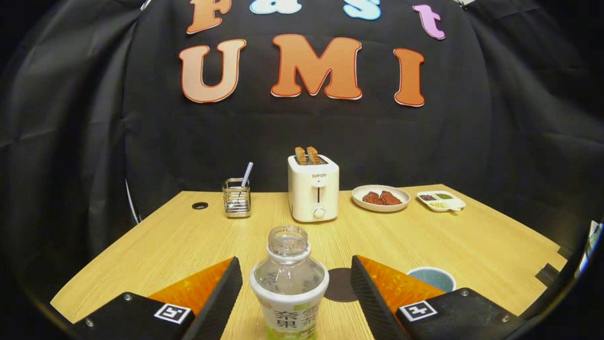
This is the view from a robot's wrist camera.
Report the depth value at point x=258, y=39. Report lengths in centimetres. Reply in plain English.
The camera is separated from point x=258, y=39 by 68.3 centimetres.
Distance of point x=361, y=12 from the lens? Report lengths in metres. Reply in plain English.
The distance from the camera to point x=361, y=12 is 0.694 metres.
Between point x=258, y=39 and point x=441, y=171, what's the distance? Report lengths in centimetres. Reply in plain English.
The distance from point x=258, y=39 to point x=441, y=171 is 103.2 centimetres.
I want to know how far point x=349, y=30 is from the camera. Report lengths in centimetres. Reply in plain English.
Point x=349, y=30 appears at a camera distance of 70.8 centimetres.
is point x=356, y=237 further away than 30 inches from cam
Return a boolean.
false
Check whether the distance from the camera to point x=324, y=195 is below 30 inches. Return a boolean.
true
